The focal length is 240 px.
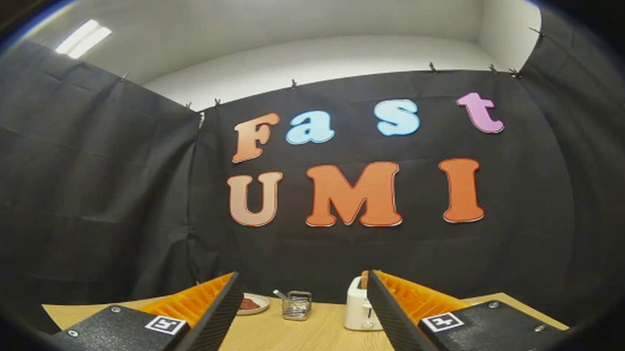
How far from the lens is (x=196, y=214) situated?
1369mm

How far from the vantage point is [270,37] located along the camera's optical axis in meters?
1.94

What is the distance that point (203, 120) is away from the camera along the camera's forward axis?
1603 mm

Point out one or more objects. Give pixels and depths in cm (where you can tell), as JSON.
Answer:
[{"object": "clear glass container", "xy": [296, 304]}, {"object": "wooden table", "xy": [319, 344], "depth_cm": 48.1}, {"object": "white toaster", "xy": [360, 304], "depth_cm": 52.1}, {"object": "small plate", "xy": [253, 303]}]

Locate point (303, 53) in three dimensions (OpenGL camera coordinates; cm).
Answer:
(-5.9, 120.8, -185.5)

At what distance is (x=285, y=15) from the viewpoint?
1707 millimetres

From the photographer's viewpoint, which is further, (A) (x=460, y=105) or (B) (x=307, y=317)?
(A) (x=460, y=105)

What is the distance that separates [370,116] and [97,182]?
138.3 cm

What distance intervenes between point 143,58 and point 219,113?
1.53 metres

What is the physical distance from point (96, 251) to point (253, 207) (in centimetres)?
89.2

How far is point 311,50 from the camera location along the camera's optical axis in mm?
1851

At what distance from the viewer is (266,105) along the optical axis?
1.39 meters

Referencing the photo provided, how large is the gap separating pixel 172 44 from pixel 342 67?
172.3cm

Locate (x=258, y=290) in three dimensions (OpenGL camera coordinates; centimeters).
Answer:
(-25.9, -65.2, -105.8)

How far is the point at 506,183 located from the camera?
709 millimetres

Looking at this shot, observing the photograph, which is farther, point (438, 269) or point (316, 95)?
point (316, 95)

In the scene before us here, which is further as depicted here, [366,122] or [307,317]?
[366,122]

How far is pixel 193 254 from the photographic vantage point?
1272mm
